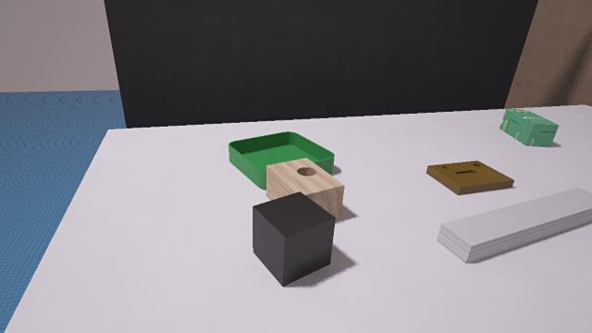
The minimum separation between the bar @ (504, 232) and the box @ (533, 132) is 7.5 in.
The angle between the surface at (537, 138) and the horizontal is 90 deg.
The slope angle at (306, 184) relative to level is 0 deg.
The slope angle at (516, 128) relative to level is 90 deg.
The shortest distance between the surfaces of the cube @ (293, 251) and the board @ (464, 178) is 8.1 in.
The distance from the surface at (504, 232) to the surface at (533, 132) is 13.5 in.
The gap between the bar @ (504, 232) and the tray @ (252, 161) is 6.1 in.
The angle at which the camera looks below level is 25 deg.
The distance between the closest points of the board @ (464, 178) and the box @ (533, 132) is 6.4 in.
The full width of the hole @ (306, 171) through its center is 0.8 in.
